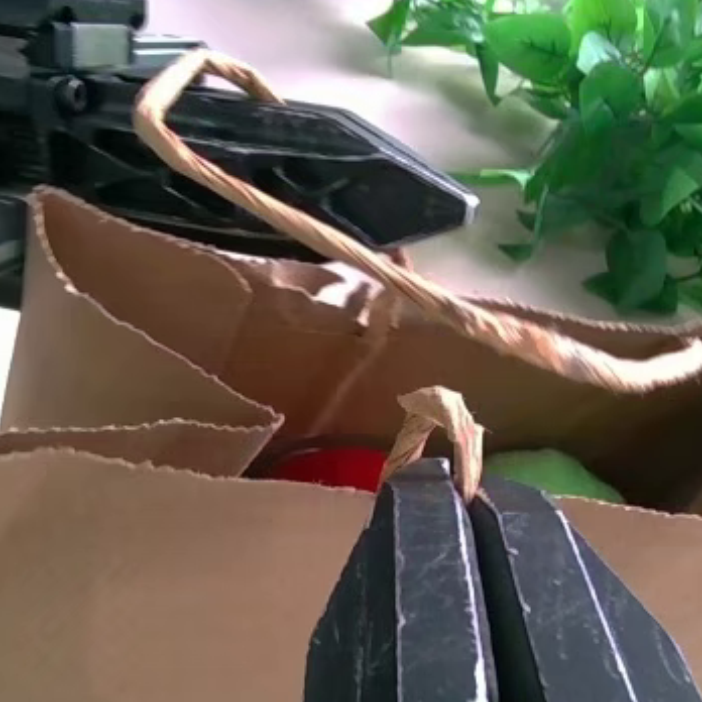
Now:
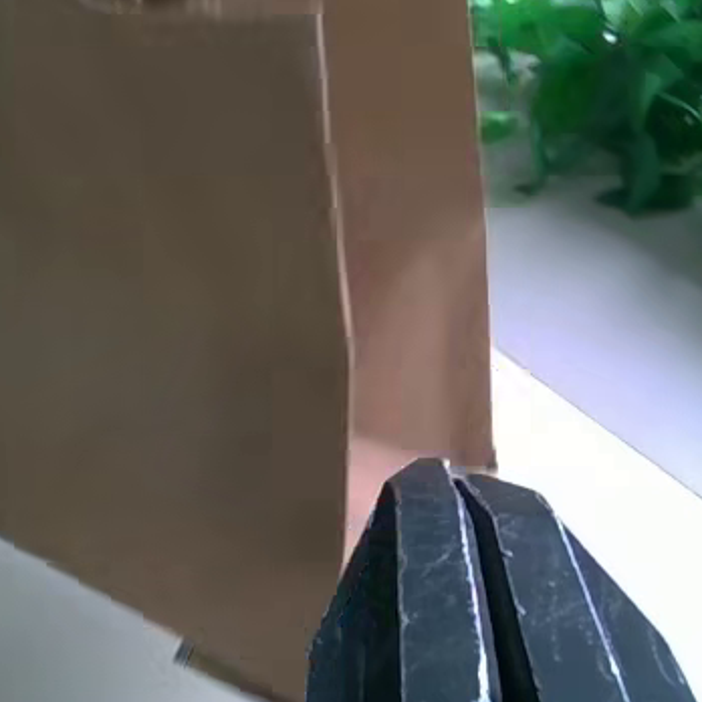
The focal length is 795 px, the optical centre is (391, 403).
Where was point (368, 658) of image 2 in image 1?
on the gripper
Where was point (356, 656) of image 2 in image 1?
on the gripper
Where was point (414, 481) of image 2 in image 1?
on the gripper
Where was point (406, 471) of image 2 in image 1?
on the gripper
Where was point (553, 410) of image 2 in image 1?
hidden
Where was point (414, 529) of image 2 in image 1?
on the gripper
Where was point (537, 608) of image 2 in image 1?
on the gripper
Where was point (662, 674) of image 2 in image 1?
on the gripper
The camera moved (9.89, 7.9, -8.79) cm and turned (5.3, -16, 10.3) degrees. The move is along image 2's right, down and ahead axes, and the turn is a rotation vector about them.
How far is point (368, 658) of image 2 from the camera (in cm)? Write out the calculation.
In image 1: it moves with the camera, so can't triangulate
Depth by eye ≈ 6.3 cm
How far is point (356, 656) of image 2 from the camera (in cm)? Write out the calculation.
In image 1: it moves with the camera, so can't triangulate
Depth by eye ≈ 6.4 cm
